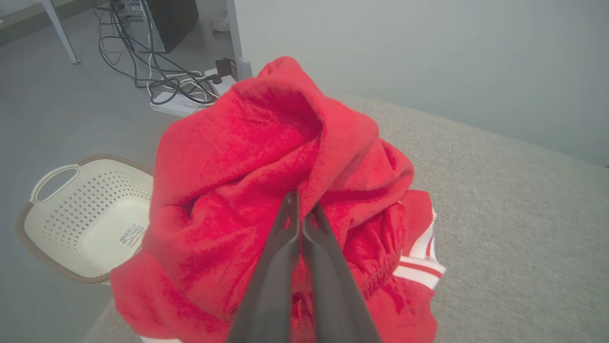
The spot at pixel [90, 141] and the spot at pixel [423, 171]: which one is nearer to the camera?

The spot at pixel [423, 171].

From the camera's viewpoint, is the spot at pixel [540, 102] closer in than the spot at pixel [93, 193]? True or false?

True.

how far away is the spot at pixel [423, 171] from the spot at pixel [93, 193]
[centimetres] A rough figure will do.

~74 centimetres.

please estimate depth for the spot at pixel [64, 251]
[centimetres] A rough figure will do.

~49 centimetres.

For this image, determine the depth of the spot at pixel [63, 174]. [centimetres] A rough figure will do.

~51 centimetres.

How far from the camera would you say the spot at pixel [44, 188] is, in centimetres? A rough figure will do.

~50 centimetres.

